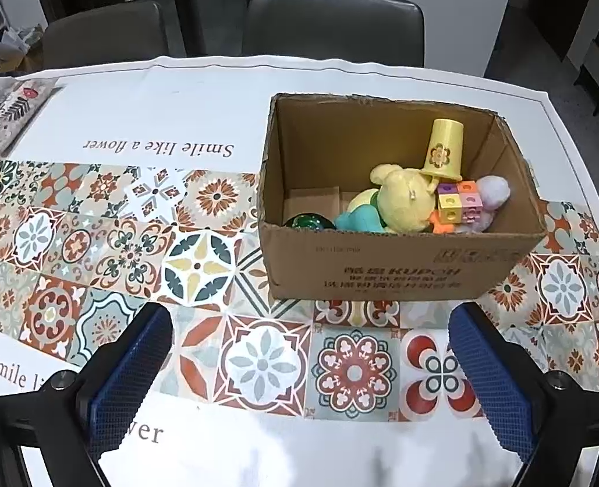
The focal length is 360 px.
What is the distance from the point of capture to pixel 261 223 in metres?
0.246

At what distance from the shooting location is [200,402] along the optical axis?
1.069ft

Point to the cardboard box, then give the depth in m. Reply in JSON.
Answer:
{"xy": [396, 272], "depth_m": 0.295}

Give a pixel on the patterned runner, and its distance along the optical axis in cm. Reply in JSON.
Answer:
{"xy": [128, 254], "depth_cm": 40.8}

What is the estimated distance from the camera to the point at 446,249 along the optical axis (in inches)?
9.98

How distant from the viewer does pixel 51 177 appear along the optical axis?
0.471 m

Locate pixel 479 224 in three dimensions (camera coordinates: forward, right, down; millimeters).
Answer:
(309, 170, -14)

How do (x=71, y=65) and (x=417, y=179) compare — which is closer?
(x=417, y=179)

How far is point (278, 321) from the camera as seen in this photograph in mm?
368

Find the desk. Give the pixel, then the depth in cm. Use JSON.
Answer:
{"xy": [198, 470], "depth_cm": 29.1}

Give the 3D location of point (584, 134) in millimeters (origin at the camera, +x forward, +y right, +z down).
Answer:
(1483, 1614, -558)

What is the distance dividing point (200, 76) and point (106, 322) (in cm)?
43.9

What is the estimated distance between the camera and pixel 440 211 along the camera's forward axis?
303mm

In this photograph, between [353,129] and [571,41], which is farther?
[571,41]

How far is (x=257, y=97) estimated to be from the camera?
54.0 cm

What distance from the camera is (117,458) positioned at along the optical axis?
28.6 cm

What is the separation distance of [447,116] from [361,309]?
0.706ft

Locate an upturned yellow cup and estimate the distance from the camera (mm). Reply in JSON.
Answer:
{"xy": [443, 150], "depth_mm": 300}

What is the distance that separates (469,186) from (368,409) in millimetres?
233

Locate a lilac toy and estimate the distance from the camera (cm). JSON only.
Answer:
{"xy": [492, 190], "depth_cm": 29.3}

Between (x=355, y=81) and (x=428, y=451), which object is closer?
(x=428, y=451)

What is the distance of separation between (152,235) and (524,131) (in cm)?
60.3

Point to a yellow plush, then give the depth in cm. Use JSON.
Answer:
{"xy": [405, 199], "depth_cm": 31.2}
